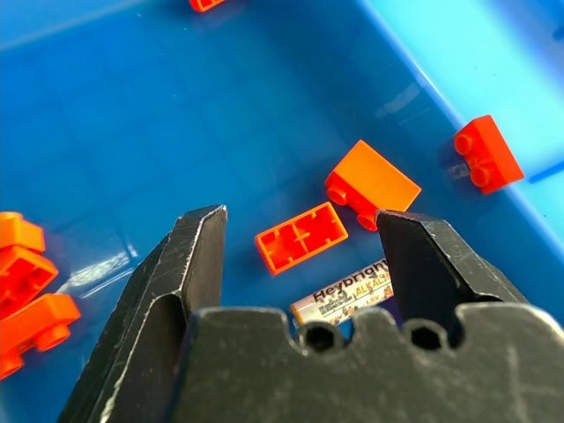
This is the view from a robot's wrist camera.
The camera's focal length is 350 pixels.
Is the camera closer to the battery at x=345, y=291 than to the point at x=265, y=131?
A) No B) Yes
B
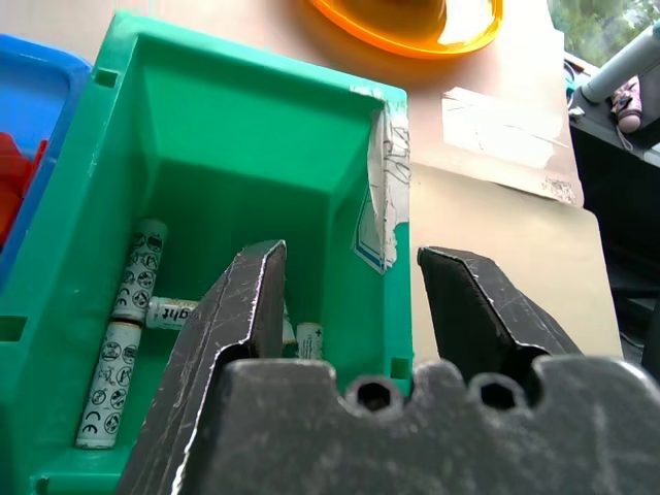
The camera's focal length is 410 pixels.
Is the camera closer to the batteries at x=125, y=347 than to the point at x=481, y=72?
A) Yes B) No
A
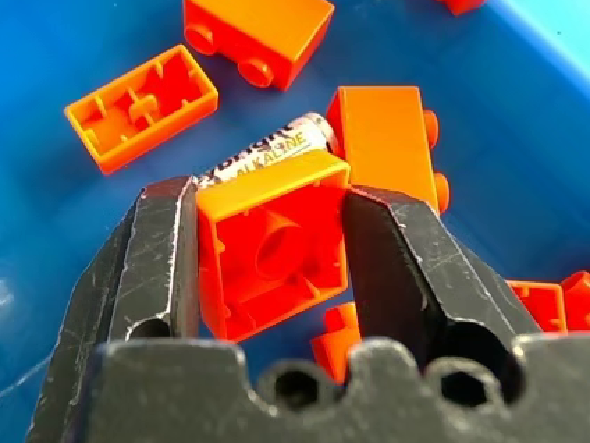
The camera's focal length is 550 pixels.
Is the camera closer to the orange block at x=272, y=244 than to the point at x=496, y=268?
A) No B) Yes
B
